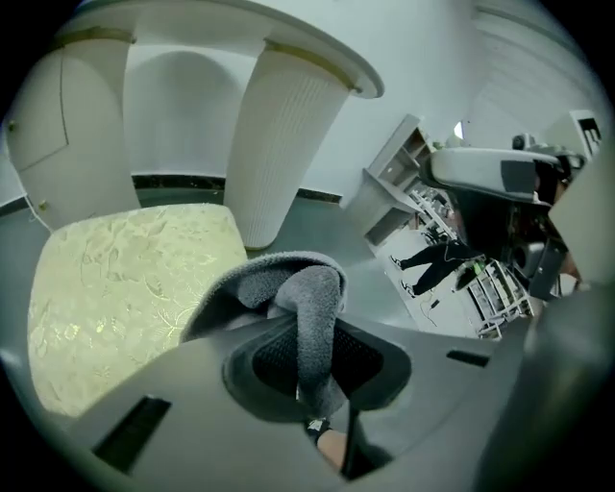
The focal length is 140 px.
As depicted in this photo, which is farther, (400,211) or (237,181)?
(400,211)

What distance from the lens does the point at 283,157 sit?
0.37 metres

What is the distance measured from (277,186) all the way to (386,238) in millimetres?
1734

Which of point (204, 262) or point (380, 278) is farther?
point (380, 278)

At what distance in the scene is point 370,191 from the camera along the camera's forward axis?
4.017 ft

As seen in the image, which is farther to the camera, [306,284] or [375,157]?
[375,157]

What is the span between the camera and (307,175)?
1.04 metres

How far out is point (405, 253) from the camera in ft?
7.09

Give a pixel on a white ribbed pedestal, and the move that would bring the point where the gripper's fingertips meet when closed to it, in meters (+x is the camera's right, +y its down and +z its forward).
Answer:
(289,145), offset (-0.061, -0.326, 0.237)

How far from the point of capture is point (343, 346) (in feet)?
0.24

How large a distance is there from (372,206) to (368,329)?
1333mm

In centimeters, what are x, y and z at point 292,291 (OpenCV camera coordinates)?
(-1.1, 3.1, 9.4)

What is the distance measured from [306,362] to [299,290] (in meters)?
0.05

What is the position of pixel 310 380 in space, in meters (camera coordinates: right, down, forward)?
(0.001, 0.088, 0.075)

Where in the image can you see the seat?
[126, 289]

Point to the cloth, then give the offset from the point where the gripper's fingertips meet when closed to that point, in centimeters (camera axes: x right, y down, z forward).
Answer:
(312,318), offset (-0.6, -0.9, -2.8)

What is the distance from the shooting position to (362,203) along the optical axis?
1.31 m

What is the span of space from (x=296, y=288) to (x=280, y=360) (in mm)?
45

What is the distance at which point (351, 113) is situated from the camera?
28.92 inches

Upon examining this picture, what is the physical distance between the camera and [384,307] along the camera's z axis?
0.84 meters
